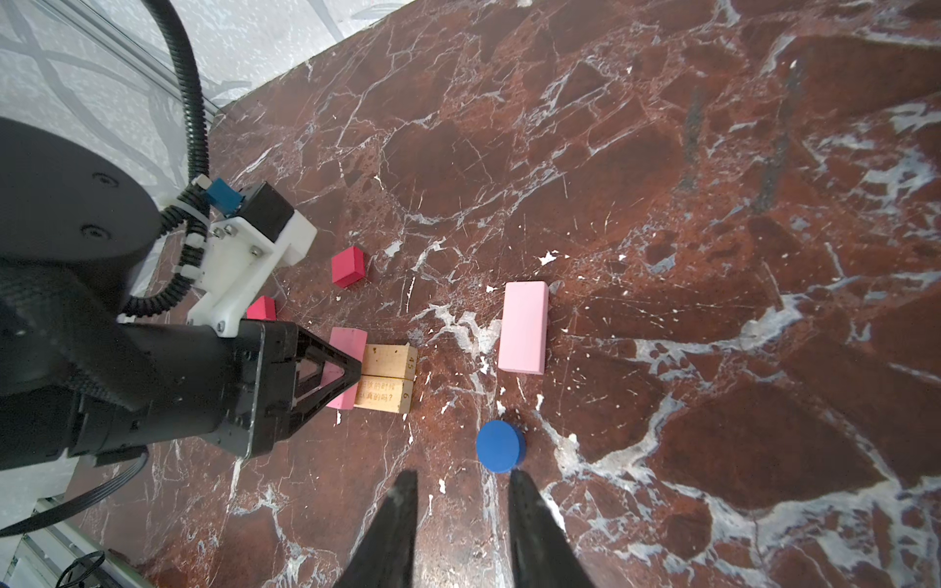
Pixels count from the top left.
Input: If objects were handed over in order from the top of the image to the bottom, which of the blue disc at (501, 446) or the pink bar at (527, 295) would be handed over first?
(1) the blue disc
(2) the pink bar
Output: 2
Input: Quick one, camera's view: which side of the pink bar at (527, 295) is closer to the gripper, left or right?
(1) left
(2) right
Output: 1
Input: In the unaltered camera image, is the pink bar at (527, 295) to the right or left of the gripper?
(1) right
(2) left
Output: 1
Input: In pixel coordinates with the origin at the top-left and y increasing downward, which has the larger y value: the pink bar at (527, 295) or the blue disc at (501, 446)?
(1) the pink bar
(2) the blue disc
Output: 2
